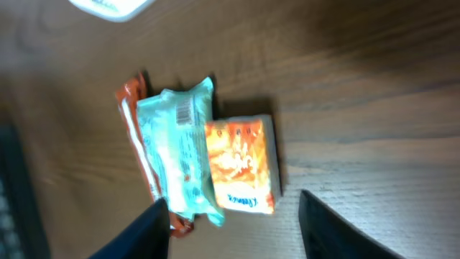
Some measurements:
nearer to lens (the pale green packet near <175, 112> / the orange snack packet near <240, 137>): The orange snack packet
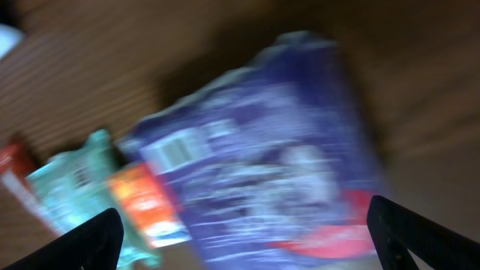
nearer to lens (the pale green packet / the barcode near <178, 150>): The barcode
